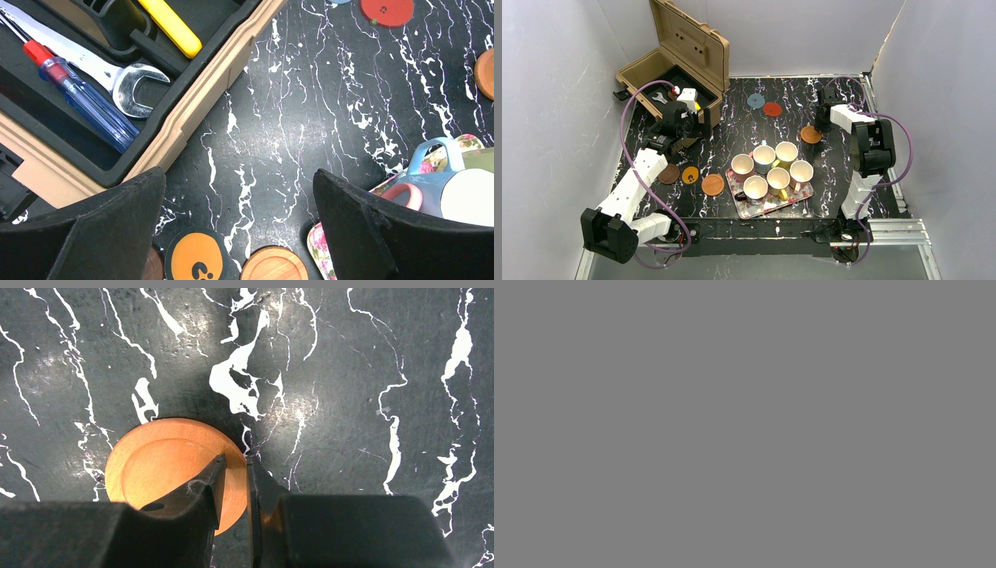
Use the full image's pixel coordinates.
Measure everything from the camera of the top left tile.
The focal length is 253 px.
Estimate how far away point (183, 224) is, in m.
0.328
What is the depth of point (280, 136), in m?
0.353
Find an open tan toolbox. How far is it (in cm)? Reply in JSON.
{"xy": [195, 108], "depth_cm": 17.6}
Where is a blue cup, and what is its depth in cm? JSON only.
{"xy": [434, 189], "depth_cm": 25.3}
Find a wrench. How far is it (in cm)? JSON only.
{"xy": [125, 81], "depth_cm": 20.8}
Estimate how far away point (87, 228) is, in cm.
7.4
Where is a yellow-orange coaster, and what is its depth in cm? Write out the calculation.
Position in the image: (195, 258)
Edge pixels: (166, 253), (226, 253)
Span in the image = 226 - 166 = 60 px
Physical span ~ 7.7 cm
Distance = focal length * physical span / span in the image = 253 * 7.7 / 60 = 32.5 cm
